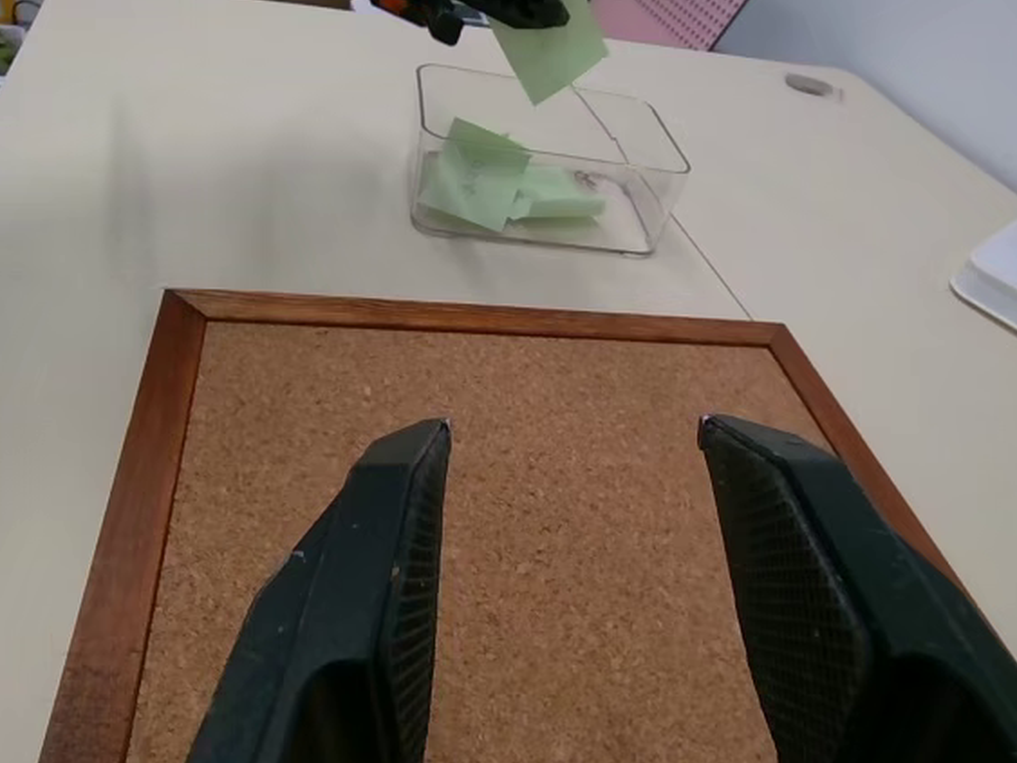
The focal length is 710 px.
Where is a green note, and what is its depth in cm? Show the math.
Location: (472, 181)
Endpoints: (434, 159), (517, 190)
Size in pixels = sqrt((517 - 434)**2 + (190 - 159)**2) = 89 px
Actual size ~ 4.9 cm
Distance from the camera = focal length * actual size / size in pixels = 710 * 4.9 / 89 = 39.1 cm
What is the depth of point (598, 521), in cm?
24.8
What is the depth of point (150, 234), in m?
0.333
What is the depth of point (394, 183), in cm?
41.0
